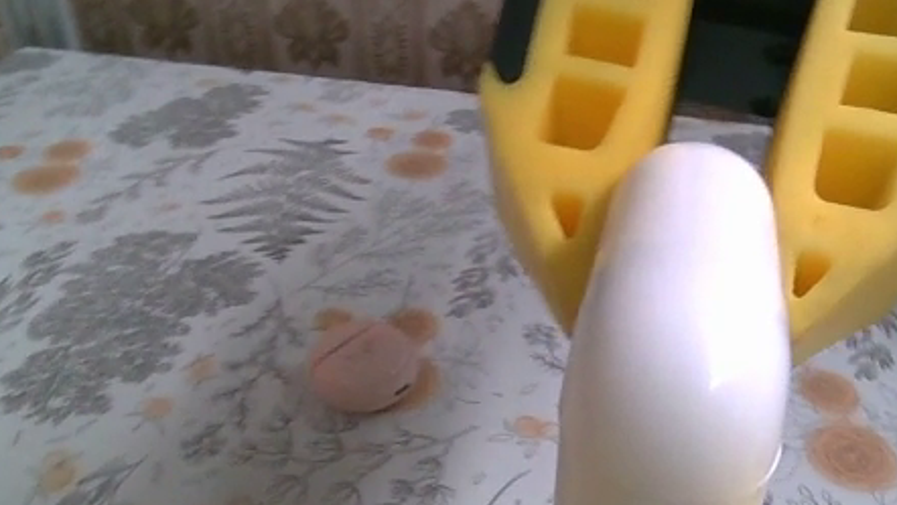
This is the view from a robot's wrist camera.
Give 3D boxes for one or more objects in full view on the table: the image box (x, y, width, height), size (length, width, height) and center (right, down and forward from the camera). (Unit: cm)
pink earbud case: [308, 320, 112, 94]; [4.6, 3.7, 2.1]; [-3.6, 5.4, 35.4] cm

